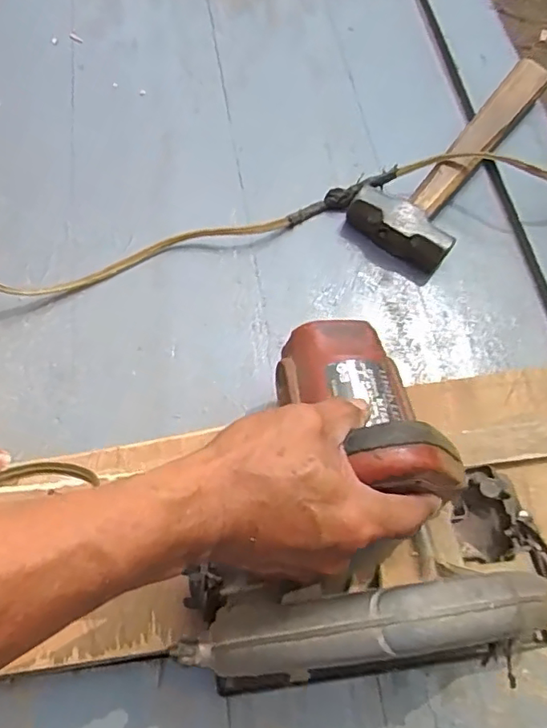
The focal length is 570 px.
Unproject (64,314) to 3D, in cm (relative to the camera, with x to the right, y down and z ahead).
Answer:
(-20.0, -4.8, 52.9)

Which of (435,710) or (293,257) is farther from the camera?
(293,257)

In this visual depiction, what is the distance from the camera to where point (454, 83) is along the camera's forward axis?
2.296 ft

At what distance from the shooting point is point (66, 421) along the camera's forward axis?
48.6 centimetres

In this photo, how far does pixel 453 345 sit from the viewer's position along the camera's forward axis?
0.547 m

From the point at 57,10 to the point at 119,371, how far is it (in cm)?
53.3

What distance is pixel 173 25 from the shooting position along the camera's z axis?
27.89 inches

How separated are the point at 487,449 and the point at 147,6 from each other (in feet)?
2.270

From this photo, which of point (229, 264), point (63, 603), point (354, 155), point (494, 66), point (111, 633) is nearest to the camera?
point (63, 603)

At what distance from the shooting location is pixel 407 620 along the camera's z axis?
0.915 ft

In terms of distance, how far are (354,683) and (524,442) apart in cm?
23.0

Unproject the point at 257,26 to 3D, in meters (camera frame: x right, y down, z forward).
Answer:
(-0.021, -0.443, 0.721)

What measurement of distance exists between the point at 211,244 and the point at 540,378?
0.330 metres

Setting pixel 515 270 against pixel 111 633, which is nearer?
pixel 111 633

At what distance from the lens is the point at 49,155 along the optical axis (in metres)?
0.630

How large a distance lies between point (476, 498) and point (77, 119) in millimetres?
591

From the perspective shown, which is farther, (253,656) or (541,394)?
(541,394)

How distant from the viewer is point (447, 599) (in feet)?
0.935

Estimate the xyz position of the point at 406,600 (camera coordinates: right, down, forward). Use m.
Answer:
(0.062, 0.111, 0.283)

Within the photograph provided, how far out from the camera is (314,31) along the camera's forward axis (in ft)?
2.396

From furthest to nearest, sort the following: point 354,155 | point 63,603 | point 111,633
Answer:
point 354,155
point 111,633
point 63,603

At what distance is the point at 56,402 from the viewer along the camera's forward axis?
491mm

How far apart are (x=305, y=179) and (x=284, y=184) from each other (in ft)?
0.076
